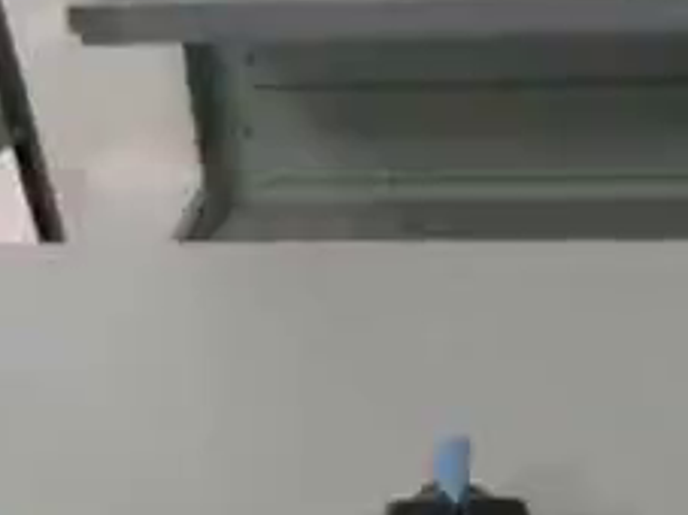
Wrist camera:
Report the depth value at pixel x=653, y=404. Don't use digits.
twenty-seven centimetres
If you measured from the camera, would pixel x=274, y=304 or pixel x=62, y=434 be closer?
pixel x=62, y=434
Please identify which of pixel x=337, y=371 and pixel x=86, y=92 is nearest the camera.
pixel x=337, y=371
